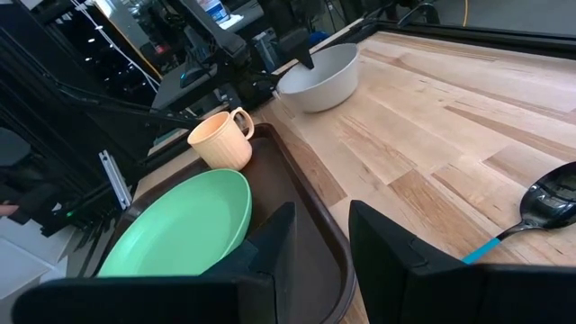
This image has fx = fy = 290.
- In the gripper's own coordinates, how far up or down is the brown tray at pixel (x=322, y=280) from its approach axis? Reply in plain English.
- The up/down move of the end effector in its own frame that lines it up with the brown tray at pixel (x=322, y=280) is 6.1 inches down.
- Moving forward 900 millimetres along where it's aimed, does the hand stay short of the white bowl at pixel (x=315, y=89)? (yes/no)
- No
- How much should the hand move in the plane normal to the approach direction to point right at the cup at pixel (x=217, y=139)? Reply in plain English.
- Aligning the claw with the cup at pixel (x=217, y=139) in the gripper frame takes 5.3 inches to the left and 3.0 inches down.
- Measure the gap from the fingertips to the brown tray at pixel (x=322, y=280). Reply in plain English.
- From the fingertips, the distance to the brown tray at pixel (x=322, y=280) comes to 8.2 inches.
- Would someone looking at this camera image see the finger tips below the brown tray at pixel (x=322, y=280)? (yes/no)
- No.
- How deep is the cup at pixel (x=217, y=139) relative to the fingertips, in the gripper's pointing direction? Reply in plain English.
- Along the gripper's pointing direction, the cup at pixel (x=217, y=139) lies ahead of the fingertips by 14.5 inches.
